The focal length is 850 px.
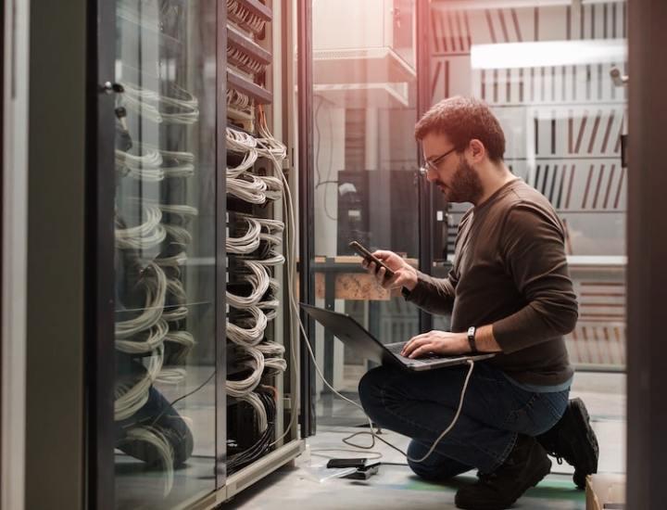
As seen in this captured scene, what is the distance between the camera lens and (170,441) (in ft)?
7.20

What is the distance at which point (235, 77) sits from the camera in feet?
8.82

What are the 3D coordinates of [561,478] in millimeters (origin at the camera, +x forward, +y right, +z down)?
(2943, 792, 775)

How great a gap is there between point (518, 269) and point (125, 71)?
1.19 meters

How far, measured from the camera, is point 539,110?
6.43 m

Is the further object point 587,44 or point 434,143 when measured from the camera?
point 587,44

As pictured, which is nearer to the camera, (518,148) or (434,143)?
(434,143)

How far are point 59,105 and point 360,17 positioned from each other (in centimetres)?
266

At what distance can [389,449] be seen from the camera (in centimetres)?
347

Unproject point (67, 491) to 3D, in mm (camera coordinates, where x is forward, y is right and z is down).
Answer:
(1674, -525, 467)

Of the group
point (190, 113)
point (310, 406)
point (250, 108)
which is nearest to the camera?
point (190, 113)

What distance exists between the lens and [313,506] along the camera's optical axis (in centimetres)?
254

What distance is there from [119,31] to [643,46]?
43.9 inches

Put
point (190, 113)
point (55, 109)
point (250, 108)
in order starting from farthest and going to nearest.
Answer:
point (250, 108) → point (190, 113) → point (55, 109)

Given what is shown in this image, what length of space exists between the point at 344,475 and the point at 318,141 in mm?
1703

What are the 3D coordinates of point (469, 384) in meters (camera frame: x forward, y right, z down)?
(2.50, 0.40, 0.38)

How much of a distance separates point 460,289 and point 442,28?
4403 mm

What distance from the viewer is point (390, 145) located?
4.34m

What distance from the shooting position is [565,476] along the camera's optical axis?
299 centimetres

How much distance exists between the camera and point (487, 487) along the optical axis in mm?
2537

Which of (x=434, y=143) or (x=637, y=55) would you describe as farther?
(x=434, y=143)

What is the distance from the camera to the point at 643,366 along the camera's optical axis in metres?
1.20

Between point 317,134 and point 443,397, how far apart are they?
1825 mm
